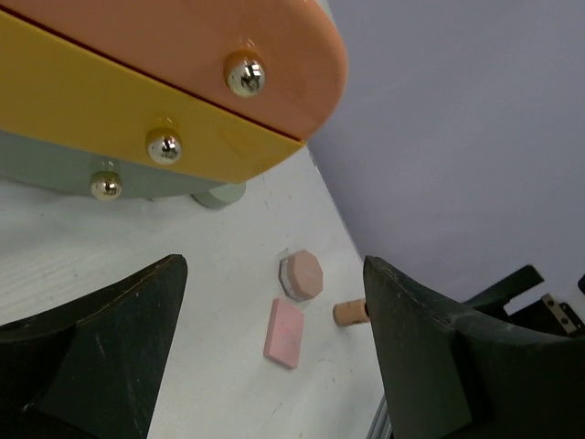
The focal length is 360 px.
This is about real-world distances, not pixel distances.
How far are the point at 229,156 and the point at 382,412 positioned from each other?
0.502 meters

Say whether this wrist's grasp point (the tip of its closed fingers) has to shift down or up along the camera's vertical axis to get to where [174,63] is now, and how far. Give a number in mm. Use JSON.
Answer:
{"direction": "up", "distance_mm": 98}

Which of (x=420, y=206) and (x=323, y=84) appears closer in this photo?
(x=323, y=84)

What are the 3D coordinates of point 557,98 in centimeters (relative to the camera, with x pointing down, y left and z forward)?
(-18.5, -40.3, 52.6)

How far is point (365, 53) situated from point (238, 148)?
47.3 centimetres

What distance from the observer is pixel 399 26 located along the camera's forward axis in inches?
23.33

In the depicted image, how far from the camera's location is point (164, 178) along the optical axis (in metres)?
0.305

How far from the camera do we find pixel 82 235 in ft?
1.001

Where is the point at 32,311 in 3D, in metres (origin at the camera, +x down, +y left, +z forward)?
(0.065, 0.186, 0.260)

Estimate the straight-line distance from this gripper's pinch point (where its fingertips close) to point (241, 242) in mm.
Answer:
308

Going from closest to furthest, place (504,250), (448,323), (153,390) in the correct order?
1. (448,323)
2. (153,390)
3. (504,250)

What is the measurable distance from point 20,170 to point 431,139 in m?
0.589

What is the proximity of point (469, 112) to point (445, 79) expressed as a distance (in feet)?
0.219

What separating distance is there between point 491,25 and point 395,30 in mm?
143

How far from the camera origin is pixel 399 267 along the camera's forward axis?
72.4 centimetres

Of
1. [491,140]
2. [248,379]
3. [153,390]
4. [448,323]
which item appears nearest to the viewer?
[448,323]

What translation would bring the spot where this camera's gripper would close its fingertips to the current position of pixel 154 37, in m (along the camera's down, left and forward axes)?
(-0.103, 0.056, 0.017)

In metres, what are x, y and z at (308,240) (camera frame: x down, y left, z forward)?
(0.029, -0.036, 0.572)

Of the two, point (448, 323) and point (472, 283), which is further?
point (472, 283)

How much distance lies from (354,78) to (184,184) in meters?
0.457

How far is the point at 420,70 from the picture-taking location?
0.598 metres

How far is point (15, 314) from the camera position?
0.252 meters

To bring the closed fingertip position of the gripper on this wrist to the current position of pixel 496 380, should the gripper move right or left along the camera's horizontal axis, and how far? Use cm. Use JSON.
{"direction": "right", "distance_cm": 3.8}

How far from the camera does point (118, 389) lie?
0.093 metres

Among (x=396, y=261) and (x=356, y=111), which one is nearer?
(x=356, y=111)

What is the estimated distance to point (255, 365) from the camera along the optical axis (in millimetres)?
405

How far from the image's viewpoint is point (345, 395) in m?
0.517
